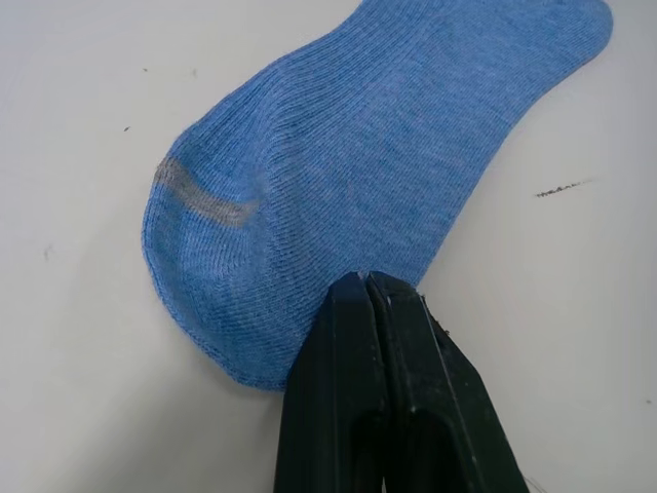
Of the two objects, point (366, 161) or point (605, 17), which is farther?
point (605, 17)

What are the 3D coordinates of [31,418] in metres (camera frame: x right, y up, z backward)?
(-0.063, -0.037, -0.087)

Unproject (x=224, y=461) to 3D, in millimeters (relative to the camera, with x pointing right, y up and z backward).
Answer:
(-21, -44, -83)

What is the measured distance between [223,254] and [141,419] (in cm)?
3.9

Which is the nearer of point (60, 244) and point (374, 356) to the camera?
point (374, 356)

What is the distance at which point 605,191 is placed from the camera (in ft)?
0.400

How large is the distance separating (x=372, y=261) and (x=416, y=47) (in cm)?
7.9

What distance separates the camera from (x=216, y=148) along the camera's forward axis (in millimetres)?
106

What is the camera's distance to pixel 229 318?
0.287ft

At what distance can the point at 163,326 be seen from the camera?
0.094 meters

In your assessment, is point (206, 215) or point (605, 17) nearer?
point (206, 215)

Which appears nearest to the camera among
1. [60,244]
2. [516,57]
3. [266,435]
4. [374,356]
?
[374,356]

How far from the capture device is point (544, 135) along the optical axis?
129 millimetres

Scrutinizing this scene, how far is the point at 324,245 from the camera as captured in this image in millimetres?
98

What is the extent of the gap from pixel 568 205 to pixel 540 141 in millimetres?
24

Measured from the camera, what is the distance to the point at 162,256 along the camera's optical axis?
0.306ft

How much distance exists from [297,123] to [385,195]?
3.1 centimetres

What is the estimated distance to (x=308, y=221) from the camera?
0.099 m

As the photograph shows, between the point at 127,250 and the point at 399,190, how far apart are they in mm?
72

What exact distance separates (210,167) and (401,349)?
0.224ft

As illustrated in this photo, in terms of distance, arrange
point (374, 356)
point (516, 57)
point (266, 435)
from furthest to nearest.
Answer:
point (516, 57), point (266, 435), point (374, 356)

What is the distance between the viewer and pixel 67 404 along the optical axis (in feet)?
0.289

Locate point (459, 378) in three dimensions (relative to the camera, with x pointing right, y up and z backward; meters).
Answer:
(0.020, -0.020, -0.063)
